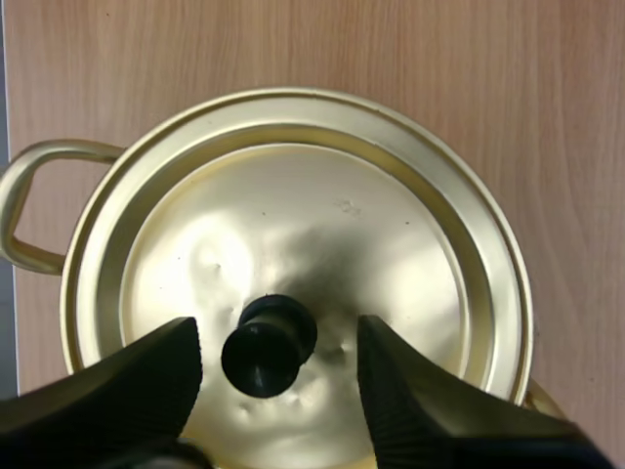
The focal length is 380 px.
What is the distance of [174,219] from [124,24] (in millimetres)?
135

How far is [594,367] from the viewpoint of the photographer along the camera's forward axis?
19.6cm

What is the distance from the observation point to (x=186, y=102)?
0.677 ft

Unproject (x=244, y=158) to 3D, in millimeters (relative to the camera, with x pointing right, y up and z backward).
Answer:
(-28, 28, -143)

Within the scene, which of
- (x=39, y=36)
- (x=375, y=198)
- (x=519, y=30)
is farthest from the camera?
(x=39, y=36)

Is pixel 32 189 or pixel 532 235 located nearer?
pixel 532 235

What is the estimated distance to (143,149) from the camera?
0.139m

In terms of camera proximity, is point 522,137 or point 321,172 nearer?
point 321,172

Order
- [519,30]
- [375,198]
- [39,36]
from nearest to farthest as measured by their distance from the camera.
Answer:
[375,198], [519,30], [39,36]

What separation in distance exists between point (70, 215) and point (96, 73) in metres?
0.082

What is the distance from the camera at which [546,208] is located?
0.629 ft

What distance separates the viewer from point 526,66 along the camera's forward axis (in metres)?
0.187

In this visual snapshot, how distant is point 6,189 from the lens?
4.99 inches

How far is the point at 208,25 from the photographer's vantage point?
0.660 feet

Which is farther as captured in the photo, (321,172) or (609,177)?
(609,177)

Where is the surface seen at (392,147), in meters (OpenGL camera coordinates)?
(0.026, 0.031, -0.134)

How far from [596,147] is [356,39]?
131mm

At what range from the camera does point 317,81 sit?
0.198 m

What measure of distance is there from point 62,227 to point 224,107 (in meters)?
0.151

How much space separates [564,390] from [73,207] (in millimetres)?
291

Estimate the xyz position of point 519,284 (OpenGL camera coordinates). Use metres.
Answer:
(0.069, -0.018, -0.130)

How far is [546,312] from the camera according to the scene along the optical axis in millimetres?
196

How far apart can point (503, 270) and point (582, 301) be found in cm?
9.9
